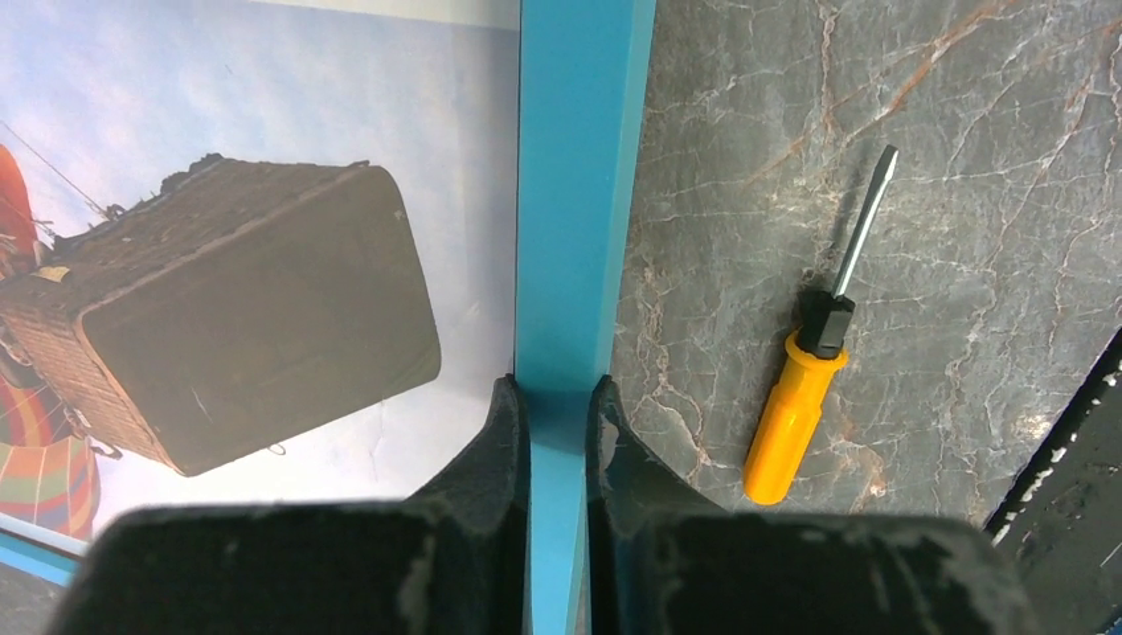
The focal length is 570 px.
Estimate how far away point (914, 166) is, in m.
0.158
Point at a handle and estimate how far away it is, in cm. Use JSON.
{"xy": [793, 410], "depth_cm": 18.8}
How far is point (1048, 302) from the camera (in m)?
0.170
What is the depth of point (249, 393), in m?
0.209
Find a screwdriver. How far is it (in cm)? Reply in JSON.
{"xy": [815, 353], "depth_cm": 17.5}
